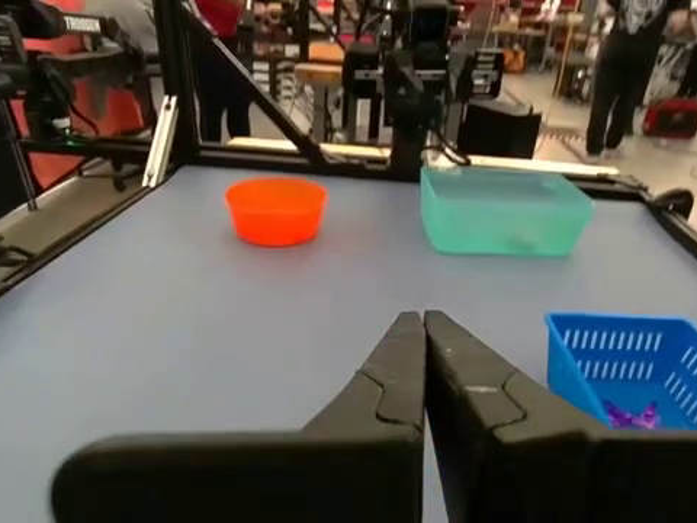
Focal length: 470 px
How far from the spot at pixel (47, 150) is the spot at pixel (137, 143)? Measure in inches. A rough figure will do. Tell me briefly.
I'd say 6 inches.
Can you tell me which is farther away, the spot at pixel (689, 108) or the spot at pixel (47, 150)? Tell me briefly.
The spot at pixel (689, 108) is more distant.
Calculate the distance from the spot at pixel (202, 212) to the spot at pixel (485, 468). Measure in inches. A rough figure will do. Tell me briefly.
Roughly 23 inches in a straight line.
Work out how far the spot at pixel (137, 143) is from the camera's viewpoint. Measure in inches. A rough figure will do. Tell me briefly.
Close to 32 inches.
How far is the spot at pixel (574, 45) from where the picture was taken? Measure in inches. A rough figure will do. Tell me briefly.
Close to 141 inches.
